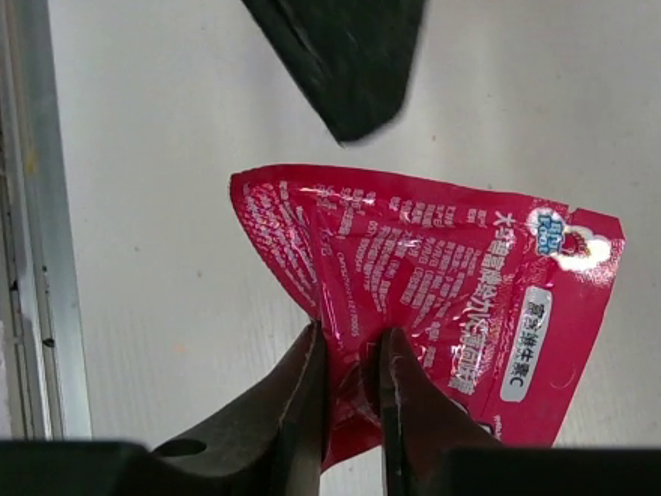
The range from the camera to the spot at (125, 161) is 32.9 cm.
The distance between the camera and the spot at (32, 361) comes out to 32.8 cm.
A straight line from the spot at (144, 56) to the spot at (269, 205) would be 23.7 cm long.
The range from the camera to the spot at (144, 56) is 33.4 cm.
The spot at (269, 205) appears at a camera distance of 13.4 cm.
